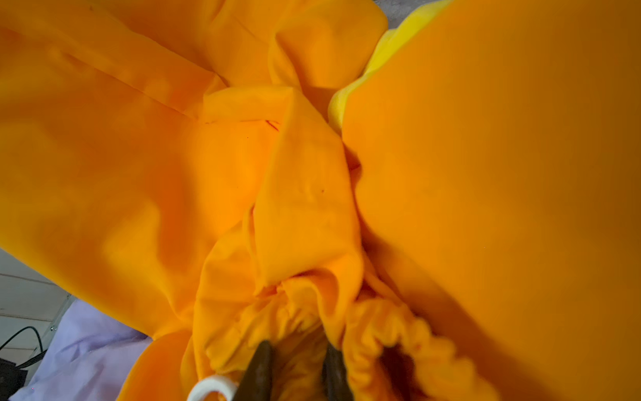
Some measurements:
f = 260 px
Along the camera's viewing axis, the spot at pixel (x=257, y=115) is 143 millimeters out.
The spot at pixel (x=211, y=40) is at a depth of 164 millimeters.
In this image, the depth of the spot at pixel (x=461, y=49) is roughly 70 millimeters.
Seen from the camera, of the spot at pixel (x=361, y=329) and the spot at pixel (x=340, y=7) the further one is the spot at pixel (x=340, y=7).
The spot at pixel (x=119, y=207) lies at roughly 127 millimeters from the camera.
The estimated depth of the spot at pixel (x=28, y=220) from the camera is 117 millimeters.
